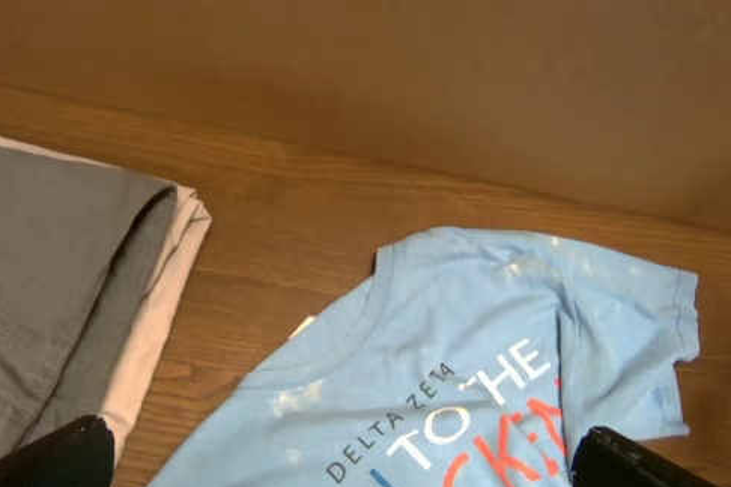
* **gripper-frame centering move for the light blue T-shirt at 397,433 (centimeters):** right by 4, down by 22
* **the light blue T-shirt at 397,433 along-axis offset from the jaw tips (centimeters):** 23
